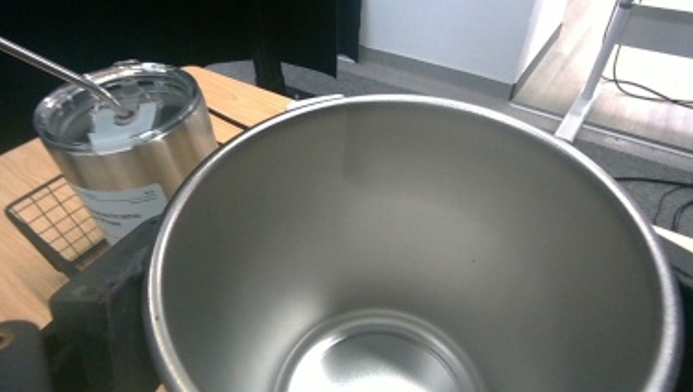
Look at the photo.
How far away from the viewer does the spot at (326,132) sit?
about 9.5 centimetres
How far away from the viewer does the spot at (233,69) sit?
about 171.1 centimetres
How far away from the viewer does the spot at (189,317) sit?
about 7.3 centimetres
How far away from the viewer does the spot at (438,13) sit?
about 167.6 centimetres
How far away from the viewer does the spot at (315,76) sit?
about 196.7 centimetres
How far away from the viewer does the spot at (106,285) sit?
about 6.1 centimetres
